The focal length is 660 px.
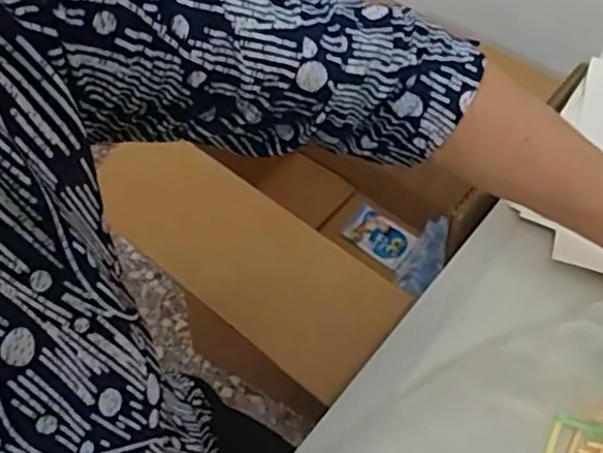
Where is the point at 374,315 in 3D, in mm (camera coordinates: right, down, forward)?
(66, 81, 602)

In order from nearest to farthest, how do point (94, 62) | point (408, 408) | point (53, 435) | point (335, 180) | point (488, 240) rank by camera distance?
point (94, 62) → point (53, 435) → point (408, 408) → point (488, 240) → point (335, 180)

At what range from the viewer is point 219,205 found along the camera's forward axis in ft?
2.12

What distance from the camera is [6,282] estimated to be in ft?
0.81

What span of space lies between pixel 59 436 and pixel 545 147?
27.3cm

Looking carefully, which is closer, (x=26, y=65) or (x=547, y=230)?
(x=26, y=65)

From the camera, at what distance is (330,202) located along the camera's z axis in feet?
3.42

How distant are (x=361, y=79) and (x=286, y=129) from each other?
0.05 metres

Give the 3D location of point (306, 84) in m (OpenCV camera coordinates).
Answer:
(0.002, -0.068, 0.317)

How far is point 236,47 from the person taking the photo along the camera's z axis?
282mm

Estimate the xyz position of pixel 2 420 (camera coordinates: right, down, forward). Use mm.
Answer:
(-119, 77, 259)

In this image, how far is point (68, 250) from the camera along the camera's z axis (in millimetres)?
261

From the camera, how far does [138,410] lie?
0.34m

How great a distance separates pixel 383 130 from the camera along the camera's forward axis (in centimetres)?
37.2

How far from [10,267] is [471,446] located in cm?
30.6

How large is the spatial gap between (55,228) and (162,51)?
0.268 ft

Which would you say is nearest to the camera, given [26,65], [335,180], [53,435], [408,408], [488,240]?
[26,65]

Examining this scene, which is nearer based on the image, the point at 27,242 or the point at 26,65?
the point at 26,65

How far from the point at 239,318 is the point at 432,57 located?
34.5cm

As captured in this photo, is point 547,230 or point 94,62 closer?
point 94,62

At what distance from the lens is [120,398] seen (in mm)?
320

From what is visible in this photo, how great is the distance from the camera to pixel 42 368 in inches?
10.49

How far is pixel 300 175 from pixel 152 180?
0.44 m
